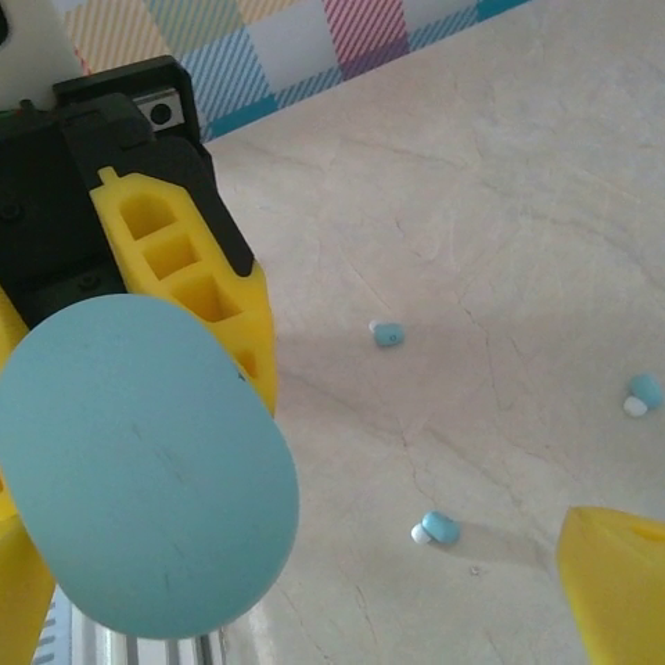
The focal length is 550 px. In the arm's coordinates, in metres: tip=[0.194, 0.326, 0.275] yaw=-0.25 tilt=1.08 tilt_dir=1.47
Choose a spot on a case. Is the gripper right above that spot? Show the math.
Case: pixel (140, 486)
Spot straight below the gripper: (307, 539)
Offset right in the image: about -0.019 m
Offset up in the image: about 0.003 m
Image right, in the arm's axes = (cos(yaw), sin(yaw)) = (cos(-0.25), sin(-0.25)) = (0.969, -0.247)
Image up, in the arm's axes = (-sin(yaw), cos(yaw)) = (0.247, 0.969)
Move = offset right * image right + offset up * image up = -0.019 * (0.969, -0.247) + 0.003 * (0.247, 0.969) = (-0.018, 0.008) m
Goal = tip + move = (0.194, 0.326) + (-0.018, 0.008) = (0.176, 0.334) m
Distance to move = sqrt((-0.018)^2 + 0.008^2) = 0.01970 m
Lined up (within 0.02 m)? 0.01970 < 0.02, so yes
